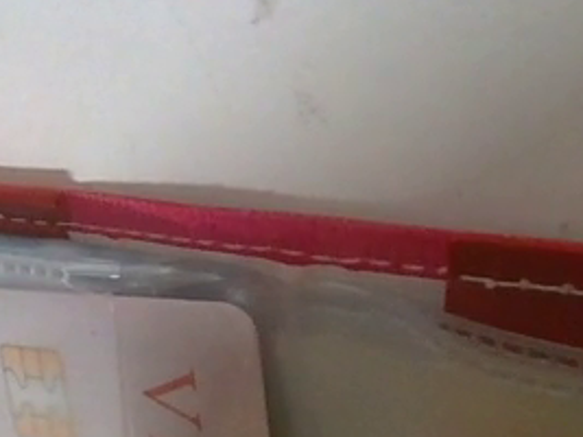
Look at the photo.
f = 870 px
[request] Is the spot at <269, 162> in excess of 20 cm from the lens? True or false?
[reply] false
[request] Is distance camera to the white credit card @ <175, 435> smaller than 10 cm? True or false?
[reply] true
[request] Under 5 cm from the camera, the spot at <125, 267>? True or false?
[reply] false
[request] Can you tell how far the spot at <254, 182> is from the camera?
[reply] About 8.2 cm.
